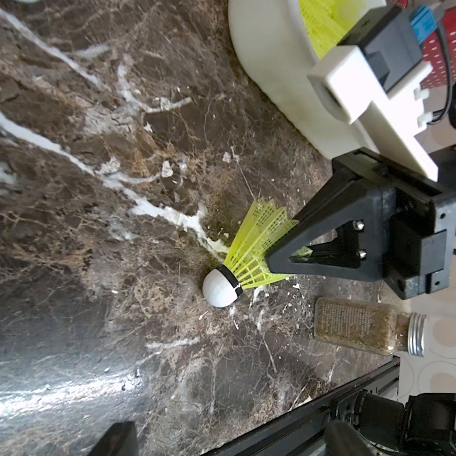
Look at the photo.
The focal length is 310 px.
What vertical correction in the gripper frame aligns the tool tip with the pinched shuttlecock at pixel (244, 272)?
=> You'd move 0.9 inches down.
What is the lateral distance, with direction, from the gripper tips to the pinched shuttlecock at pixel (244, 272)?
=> My estimate is 0.4 inches right.
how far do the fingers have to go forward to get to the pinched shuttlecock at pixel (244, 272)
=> That'd be 5.3 inches.
